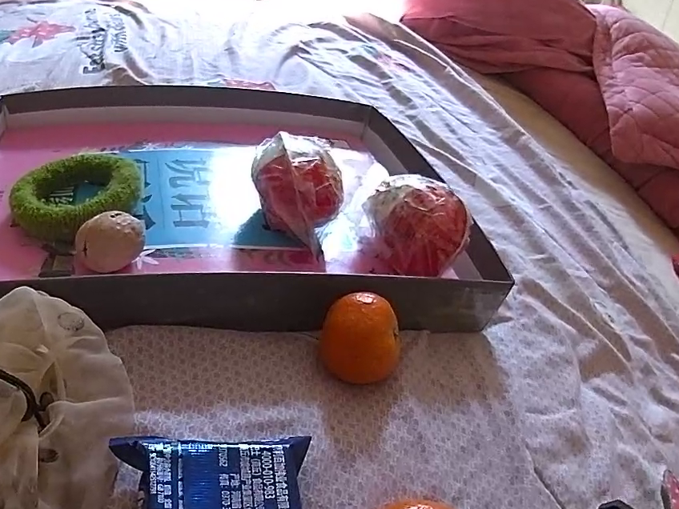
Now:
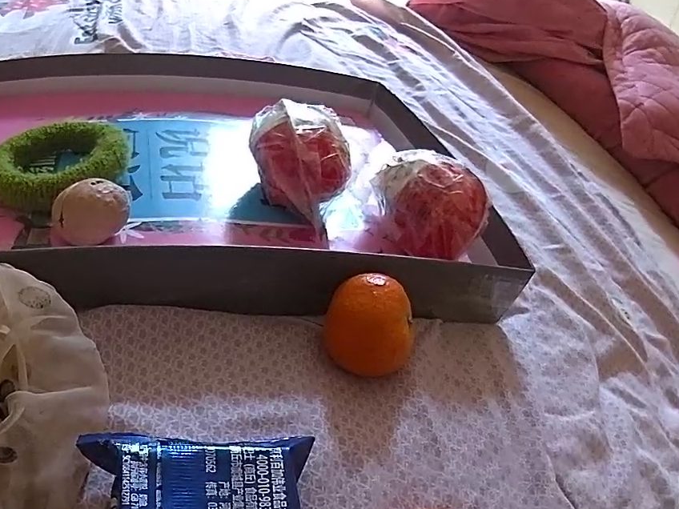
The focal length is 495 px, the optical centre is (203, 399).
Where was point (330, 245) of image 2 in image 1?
[326, 266]
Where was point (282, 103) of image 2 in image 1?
[279, 136]
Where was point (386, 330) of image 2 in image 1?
[373, 343]
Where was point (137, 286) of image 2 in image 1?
[154, 308]
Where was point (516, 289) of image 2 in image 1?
[498, 299]
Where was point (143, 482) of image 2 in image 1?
[167, 475]
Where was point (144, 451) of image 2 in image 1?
[167, 450]
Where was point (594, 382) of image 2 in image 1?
[575, 383]
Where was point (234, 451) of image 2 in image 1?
[242, 449]
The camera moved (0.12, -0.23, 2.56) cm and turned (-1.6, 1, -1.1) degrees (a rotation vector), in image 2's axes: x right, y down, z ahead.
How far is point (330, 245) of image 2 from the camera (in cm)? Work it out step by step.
In image 1: (326, 266)
Lens distortion: too large to triangulate
Estimated depth: about 22.5 cm
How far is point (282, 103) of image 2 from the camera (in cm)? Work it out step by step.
In image 1: (279, 136)
Lens distortion: too large to triangulate
Estimated depth: about 21.0 cm
